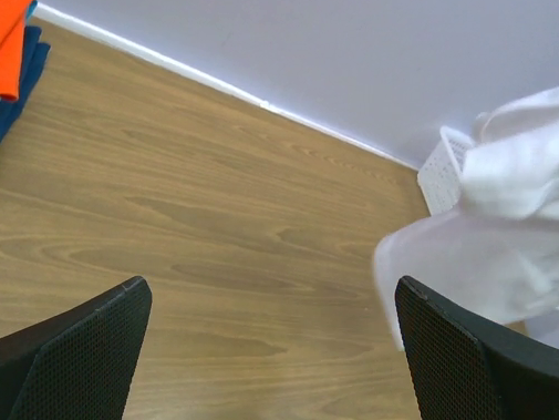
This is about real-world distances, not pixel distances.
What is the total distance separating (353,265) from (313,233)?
7.4 centimetres

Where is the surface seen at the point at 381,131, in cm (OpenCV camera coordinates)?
(18.8, -14.4, 80.3)

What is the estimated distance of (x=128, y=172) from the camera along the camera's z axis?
1.563 feet

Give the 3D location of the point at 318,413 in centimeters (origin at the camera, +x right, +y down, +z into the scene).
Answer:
(4.1, 21.3, 44.0)

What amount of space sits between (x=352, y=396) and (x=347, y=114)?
470 mm

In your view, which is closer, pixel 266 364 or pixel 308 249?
pixel 266 364

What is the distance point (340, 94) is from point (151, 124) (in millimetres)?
329

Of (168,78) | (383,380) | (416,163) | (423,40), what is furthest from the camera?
(416,163)

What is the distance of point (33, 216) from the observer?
39.1 centimetres

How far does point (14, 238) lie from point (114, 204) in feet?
0.322

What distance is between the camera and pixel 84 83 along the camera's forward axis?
512mm

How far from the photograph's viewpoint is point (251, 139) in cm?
63.1

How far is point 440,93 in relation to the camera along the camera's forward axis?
0.744 metres

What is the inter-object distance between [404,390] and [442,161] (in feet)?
1.400

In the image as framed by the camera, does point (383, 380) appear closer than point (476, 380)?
No

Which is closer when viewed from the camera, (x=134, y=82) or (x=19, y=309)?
(x=19, y=309)

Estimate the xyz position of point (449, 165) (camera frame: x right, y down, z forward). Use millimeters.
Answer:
(300, -77, 758)

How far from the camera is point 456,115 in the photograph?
31.27 inches

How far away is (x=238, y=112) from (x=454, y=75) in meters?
0.363

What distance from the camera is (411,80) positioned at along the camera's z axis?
0.714 metres

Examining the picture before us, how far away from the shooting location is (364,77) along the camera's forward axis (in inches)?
27.50

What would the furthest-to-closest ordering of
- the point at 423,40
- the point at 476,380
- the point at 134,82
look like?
the point at 423,40, the point at 134,82, the point at 476,380

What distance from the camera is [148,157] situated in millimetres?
504
